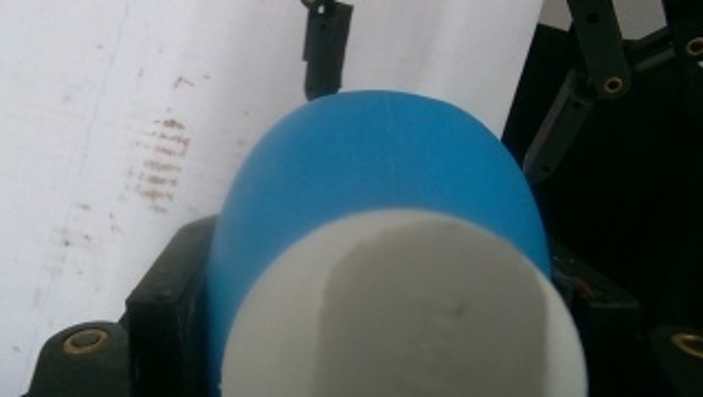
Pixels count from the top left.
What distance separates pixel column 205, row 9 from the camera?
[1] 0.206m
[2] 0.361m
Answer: 2
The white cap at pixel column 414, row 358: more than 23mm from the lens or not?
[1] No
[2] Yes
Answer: 2
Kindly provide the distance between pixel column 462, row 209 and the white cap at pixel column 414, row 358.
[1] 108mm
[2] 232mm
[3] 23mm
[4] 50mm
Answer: 3
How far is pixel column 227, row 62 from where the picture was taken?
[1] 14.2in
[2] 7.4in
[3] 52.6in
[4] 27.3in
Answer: 1
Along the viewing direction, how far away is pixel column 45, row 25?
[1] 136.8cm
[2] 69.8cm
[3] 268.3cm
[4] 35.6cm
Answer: 4
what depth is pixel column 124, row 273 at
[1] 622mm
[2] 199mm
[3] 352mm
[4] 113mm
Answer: 3
